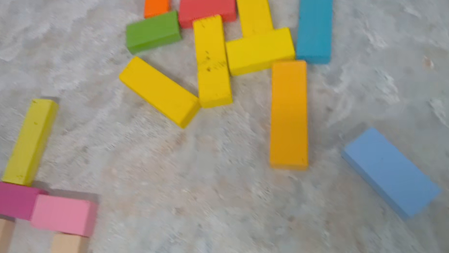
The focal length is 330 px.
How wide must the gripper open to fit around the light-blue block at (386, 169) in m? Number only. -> 0.032
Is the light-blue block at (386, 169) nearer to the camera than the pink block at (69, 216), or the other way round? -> light-blue block
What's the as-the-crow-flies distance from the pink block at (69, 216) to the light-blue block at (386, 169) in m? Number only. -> 0.269
